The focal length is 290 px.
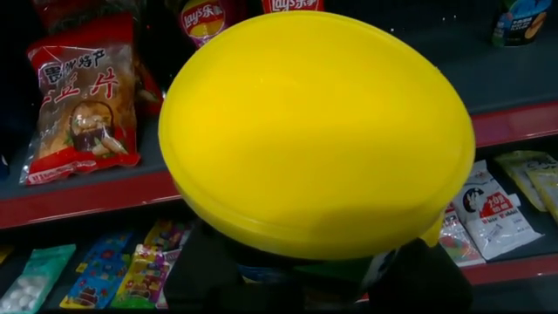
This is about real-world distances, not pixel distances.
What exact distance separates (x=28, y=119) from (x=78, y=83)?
8.98 inches

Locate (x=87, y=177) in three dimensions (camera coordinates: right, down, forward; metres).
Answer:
(-0.274, 0.017, 0.403)

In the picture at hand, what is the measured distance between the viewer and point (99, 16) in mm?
482

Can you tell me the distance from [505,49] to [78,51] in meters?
0.681

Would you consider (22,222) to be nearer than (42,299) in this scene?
Yes

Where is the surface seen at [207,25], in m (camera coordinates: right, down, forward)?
(-0.120, -0.231, 0.465)

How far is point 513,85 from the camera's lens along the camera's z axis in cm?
36.8

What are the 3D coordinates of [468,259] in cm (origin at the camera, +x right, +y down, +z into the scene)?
(40.2, 19.9, 60.5)

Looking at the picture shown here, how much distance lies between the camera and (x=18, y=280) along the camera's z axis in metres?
0.772

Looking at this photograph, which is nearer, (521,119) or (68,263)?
(521,119)

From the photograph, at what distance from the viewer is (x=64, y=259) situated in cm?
83.6

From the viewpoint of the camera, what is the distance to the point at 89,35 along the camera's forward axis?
45.4 centimetres

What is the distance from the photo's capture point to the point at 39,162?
0.413 m

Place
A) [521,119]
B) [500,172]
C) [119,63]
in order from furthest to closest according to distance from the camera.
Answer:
1. [500,172]
2. [119,63]
3. [521,119]

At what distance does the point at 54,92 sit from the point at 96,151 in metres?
0.129

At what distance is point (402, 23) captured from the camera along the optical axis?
1.836 ft

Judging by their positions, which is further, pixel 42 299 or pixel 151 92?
pixel 42 299

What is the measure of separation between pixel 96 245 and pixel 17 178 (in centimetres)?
47.4

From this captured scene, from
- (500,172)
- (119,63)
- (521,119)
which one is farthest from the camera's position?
(500,172)

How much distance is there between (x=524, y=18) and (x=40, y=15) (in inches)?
32.03

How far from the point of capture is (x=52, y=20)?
505 millimetres

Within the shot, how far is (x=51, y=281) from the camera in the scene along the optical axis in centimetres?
79.8

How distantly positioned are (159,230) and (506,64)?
2.851 ft
